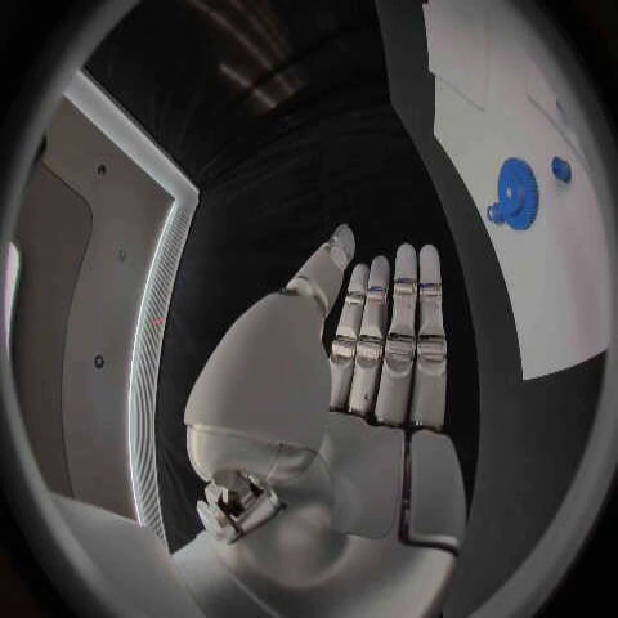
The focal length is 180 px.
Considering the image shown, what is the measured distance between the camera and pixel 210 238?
1141 mm

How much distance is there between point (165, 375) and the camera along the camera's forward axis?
3.496 ft

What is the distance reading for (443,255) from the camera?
570 mm

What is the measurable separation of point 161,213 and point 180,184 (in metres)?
0.318

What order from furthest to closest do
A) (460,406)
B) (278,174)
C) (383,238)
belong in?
(278,174)
(383,238)
(460,406)

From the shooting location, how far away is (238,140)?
1.092 m

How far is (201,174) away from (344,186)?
4.734ft

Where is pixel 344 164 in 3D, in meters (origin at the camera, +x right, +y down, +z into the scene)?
(0.185, -0.642, 0.837)

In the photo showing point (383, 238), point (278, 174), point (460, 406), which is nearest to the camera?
point (460, 406)

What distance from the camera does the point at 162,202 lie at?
1.126m

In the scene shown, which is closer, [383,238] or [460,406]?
[460,406]

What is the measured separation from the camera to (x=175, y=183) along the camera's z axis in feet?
3.969

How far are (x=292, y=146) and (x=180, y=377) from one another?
1.508 m

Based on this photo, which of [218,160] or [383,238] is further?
[218,160]

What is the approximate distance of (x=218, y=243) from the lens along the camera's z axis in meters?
1.083

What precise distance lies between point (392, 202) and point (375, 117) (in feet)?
2.030

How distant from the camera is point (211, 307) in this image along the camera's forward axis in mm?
972

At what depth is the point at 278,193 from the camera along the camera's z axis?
96.3cm

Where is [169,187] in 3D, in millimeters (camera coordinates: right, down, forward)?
(-1313, -903, 1161)

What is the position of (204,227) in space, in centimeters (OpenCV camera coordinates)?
(-87.8, -53.8, 122.7)

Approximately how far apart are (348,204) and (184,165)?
163.6 centimetres

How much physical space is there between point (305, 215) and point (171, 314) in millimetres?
1228

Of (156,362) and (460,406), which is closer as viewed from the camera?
(460,406)
